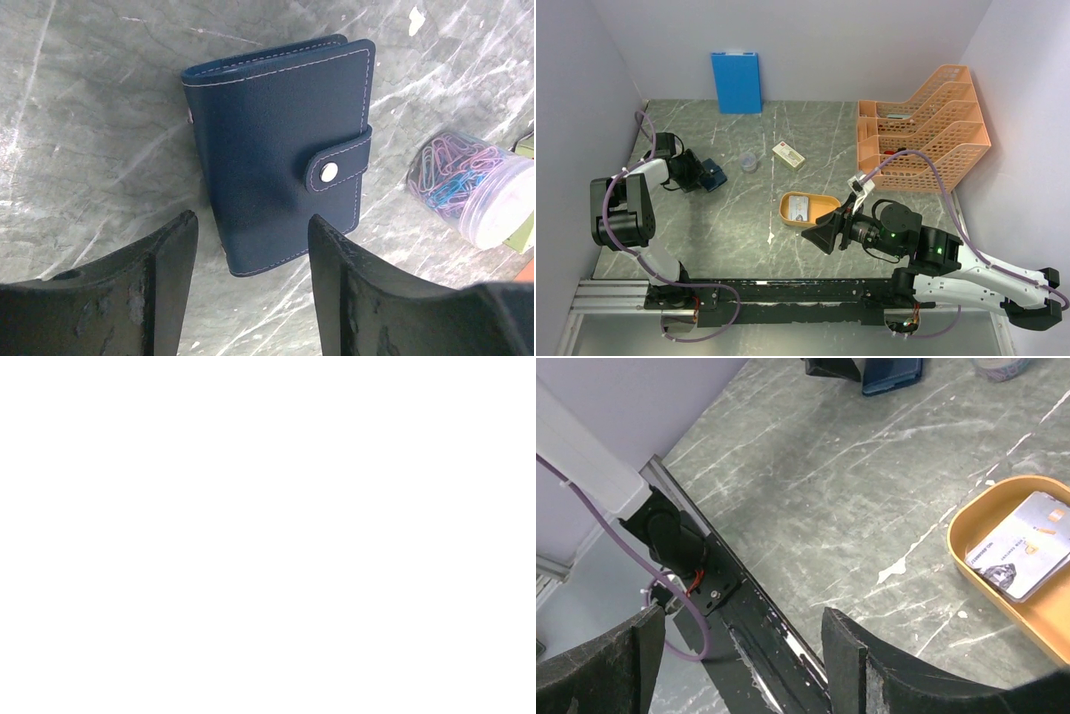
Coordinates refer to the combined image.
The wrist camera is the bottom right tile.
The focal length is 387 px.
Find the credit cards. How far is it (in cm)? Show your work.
Location: (1036, 543)
Edges: (1008, 516), (1058, 570)
Size in the image = √((1058 - 1008)² + (570 - 516)²) = 74 px
Physical size ≈ 6.1 cm
Distance = focal length · physical size / size in the image = 387 · 6.1 / 74 = 31.9 cm
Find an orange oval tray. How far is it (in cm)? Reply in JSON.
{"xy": [996, 509], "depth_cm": 35.8}
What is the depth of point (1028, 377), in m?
0.41
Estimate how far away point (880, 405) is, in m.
0.51
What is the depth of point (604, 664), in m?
0.10
